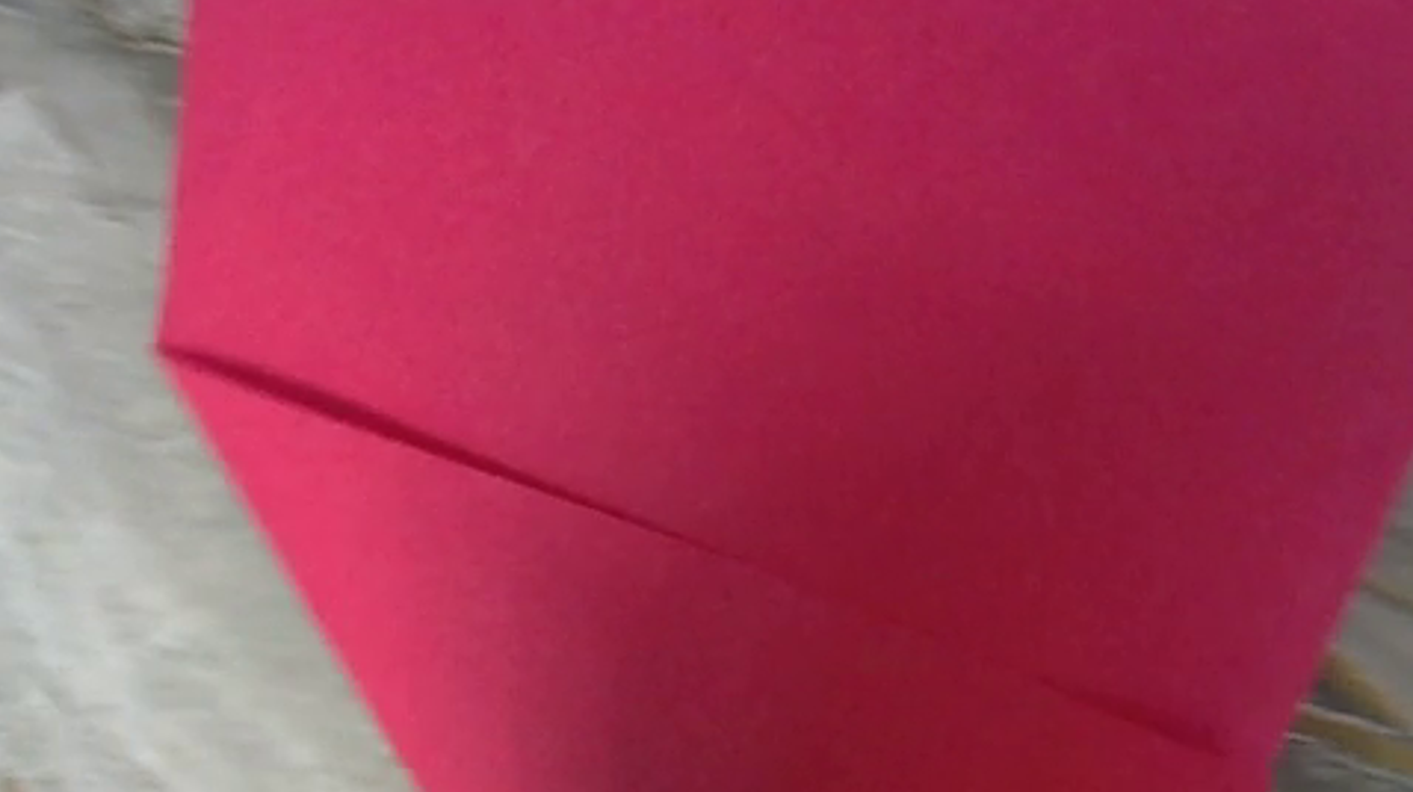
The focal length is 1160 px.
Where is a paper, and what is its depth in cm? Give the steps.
Position in the image: (835, 276)
Edge pixels: (243, 484), (1393, 484)
Apparent size = 1393 - 243 = 1150 px
Actual size ~ 9.0 cm
Distance from the camera = focal length * actual size / apparent size = 1160 * 9.0 / 1150 = 9.1 cm
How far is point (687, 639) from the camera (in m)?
0.093
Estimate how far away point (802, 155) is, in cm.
8.2
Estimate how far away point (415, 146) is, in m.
0.091
